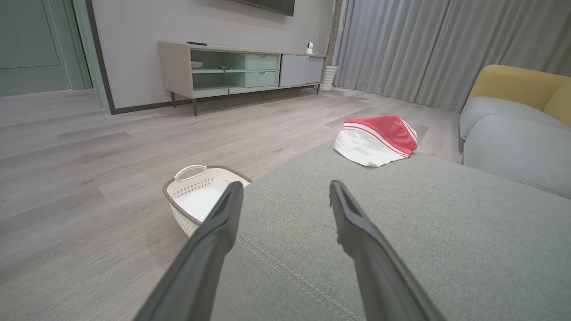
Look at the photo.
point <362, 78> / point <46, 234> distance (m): 4.12
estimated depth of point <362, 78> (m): 3.72
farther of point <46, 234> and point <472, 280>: point <46, 234>
